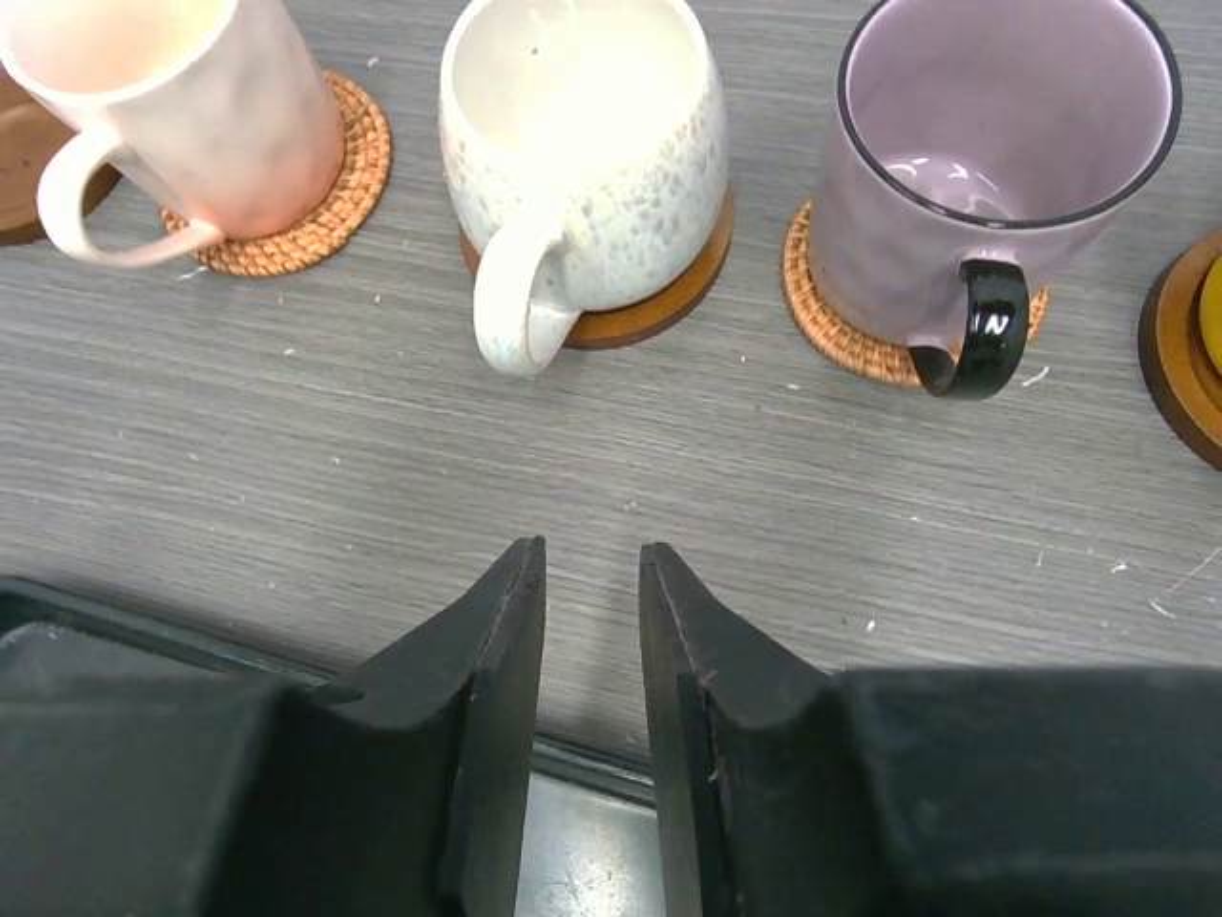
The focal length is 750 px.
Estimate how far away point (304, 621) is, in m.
0.28
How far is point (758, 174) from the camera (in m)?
0.31
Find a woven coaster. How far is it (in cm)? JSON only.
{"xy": [316, 237], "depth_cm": 31.6}
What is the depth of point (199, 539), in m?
0.29
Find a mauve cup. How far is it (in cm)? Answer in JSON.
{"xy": [999, 125], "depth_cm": 25.6}
